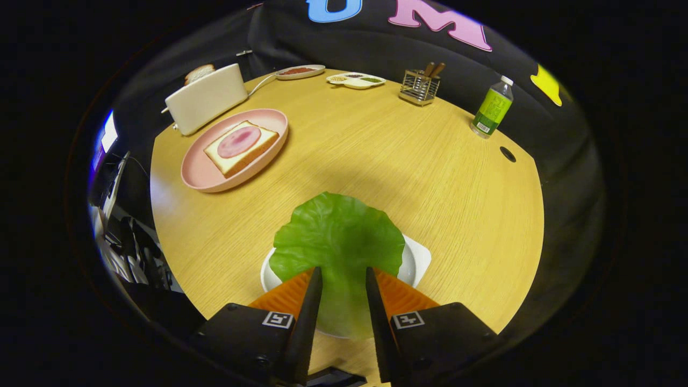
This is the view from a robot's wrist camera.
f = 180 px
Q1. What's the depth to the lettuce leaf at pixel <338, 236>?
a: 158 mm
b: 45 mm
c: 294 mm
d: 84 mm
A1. a

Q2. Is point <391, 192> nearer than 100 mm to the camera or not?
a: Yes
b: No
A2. b

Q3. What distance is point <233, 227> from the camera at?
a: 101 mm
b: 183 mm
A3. b

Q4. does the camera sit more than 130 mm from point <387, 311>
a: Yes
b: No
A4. b

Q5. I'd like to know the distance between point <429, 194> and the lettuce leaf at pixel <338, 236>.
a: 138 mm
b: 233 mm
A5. a

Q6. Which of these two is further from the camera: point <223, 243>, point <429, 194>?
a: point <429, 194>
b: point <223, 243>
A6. a

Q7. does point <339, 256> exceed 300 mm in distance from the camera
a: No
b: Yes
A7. a

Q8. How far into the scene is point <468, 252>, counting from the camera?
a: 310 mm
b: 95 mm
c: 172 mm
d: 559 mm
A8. c

